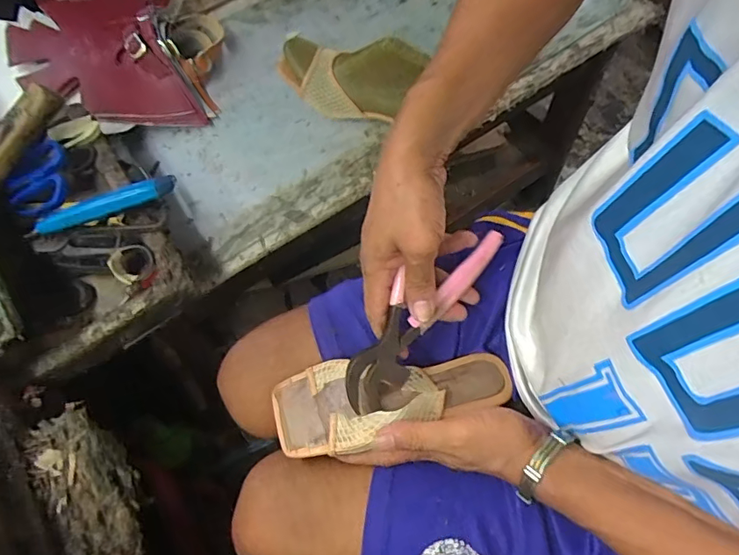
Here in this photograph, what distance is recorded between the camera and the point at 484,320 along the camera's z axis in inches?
18.50

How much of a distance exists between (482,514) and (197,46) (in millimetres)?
749

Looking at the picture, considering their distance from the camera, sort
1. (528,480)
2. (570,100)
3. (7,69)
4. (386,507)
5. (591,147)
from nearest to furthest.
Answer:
(528,480) < (386,507) < (7,69) < (570,100) < (591,147)

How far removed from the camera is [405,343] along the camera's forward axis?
0.421 metres

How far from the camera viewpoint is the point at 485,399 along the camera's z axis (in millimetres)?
452

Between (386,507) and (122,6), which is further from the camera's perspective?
(122,6)

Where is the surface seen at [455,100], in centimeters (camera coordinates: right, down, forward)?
(6.6, -13.6, 38.5)

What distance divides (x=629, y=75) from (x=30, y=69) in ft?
4.511

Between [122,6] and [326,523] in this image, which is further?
[122,6]

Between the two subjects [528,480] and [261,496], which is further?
[261,496]

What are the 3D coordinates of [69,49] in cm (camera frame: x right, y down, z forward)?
(-39.8, -30.3, 66.6)

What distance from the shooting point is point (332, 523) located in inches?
15.78

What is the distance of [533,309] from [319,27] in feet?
1.915

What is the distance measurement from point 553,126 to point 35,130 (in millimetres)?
877

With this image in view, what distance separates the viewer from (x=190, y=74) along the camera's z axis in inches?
27.52

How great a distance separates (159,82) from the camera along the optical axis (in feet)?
2.188

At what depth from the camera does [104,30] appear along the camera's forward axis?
67.9 centimetres

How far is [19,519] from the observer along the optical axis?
36.5 cm

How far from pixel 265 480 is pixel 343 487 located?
68 millimetres

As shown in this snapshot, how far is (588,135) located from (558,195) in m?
0.951

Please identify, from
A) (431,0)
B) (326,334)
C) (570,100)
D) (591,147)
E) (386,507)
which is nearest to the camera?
(386,507)

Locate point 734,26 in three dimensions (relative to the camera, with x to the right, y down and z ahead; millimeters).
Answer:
(168, -115, 231)

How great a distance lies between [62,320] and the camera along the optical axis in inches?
20.79
